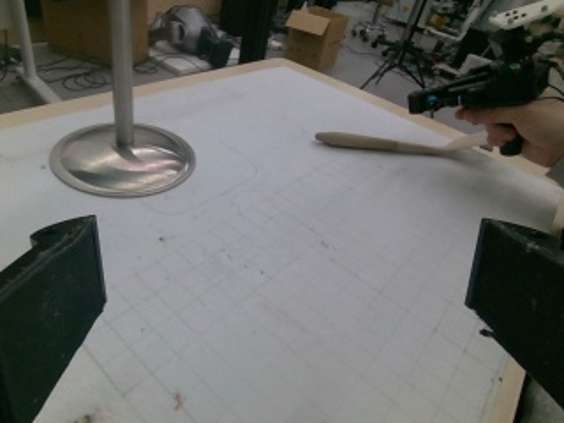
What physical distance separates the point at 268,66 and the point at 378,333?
604 millimetres

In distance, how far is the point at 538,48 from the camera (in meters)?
0.42

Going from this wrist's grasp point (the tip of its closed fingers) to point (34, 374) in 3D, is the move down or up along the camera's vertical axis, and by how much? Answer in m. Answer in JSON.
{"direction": "down", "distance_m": 0.020}

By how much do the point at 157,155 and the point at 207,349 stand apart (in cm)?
23.4

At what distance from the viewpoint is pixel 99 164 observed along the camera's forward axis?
14.50 inches

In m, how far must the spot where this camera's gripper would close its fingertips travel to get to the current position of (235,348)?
0.17

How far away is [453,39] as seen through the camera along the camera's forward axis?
3.43 metres

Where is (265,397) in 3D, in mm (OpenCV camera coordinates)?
(-11, 113, 232)

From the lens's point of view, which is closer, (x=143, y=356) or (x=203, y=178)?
(x=143, y=356)

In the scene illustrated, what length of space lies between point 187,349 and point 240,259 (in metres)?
0.09

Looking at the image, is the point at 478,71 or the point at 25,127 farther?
the point at 478,71

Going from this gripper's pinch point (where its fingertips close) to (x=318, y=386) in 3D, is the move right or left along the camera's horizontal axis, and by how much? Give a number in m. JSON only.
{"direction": "right", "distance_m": 0.023}

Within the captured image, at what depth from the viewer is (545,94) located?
444 mm

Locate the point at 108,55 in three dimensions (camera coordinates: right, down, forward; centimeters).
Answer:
(-96.1, -86.4, 201.6)

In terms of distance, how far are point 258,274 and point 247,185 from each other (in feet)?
0.41

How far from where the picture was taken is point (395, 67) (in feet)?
10.37

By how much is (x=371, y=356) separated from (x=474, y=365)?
80 millimetres

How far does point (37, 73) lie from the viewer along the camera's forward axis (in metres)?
1.84

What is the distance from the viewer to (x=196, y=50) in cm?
236.8

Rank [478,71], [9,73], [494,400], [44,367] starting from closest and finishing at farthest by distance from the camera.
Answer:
[44,367]
[494,400]
[478,71]
[9,73]

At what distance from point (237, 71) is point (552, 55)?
464mm

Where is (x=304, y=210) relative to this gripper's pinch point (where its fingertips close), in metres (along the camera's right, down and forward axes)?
(0.022, -0.007, 0.282)

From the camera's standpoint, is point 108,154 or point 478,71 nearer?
point 108,154

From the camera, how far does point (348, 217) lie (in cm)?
40.3

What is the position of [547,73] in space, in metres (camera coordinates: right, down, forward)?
(0.278, -0.146, 0.428)

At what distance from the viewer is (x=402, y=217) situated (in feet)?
1.40

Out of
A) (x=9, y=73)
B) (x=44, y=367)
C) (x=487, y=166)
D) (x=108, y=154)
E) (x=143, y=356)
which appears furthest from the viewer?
(x=9, y=73)
